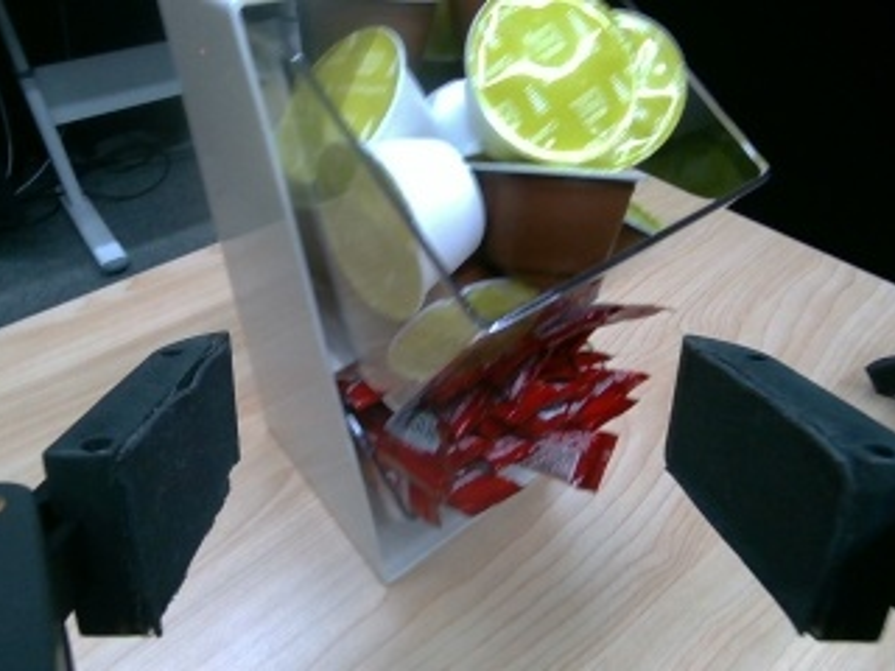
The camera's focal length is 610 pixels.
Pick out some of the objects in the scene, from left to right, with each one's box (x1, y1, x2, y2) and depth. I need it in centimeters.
- clear plastic dispenser: [159, 0, 766, 582], 20.4 cm
- red sachet: [336, 366, 383, 414], 23.2 cm

